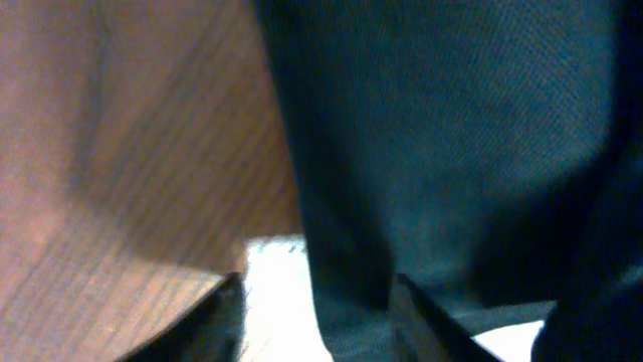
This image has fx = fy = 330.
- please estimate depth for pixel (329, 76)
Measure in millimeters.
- 87 millimeters.
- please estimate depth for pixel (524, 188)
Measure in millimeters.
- 101 millimeters.
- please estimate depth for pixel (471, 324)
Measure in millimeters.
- 116 millimeters.
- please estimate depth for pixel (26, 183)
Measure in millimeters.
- 89 millimeters.
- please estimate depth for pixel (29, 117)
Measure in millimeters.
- 84 millimeters.
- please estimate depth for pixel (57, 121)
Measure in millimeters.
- 85 millimeters.
